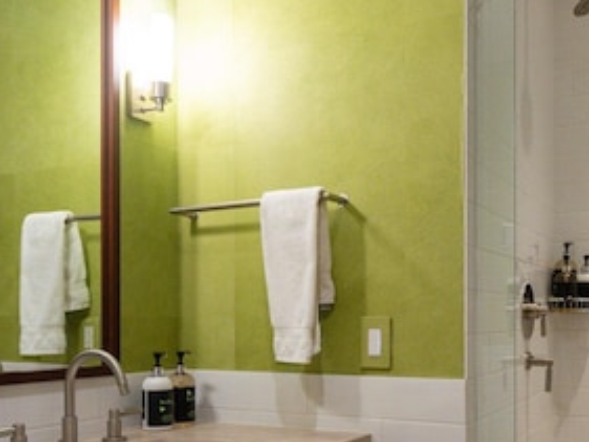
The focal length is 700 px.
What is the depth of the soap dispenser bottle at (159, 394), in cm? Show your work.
Edge pixels: (158, 352), (157, 428)
Real size ≈ 21.5 cm
Size in pixels = sqrt((158 - 157)^2 + (428 - 352)^2) = 76 px
Depth = focal length * real size / size in pixels = 700 * 21.5 / 76 = 198.0 cm
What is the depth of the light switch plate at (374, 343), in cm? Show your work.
Edge pixels: (377, 316), (376, 370)
Real size ≈ 14.7 cm
Size in pixels = sqrt((377 - 376)^2 + (370 - 316)^2) = 54 px
Depth = focal length * real size / size in pixels = 700 * 14.7 / 54 = 190.6 cm
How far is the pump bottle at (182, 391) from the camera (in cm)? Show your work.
Edge pixels: (182, 350), (186, 423)
Real size ≈ 21.6 cm
Size in pixels = sqrt((186 - 182)^2 + (423 - 350)^2) = 73 px
Depth = focal length * real size / size in pixels = 700 * 21.6 / 73 = 207.1 cm
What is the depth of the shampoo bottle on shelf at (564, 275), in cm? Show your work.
Edge pixels: (563, 242), (561, 308)
Real size ≈ 24.9 cm
Size in pixels = sqrt((563 - 561)^2 + (308 - 242)^2) = 66 px
Depth = focal length * real size / size in pixels = 700 * 24.9 / 66 = 264.1 cm
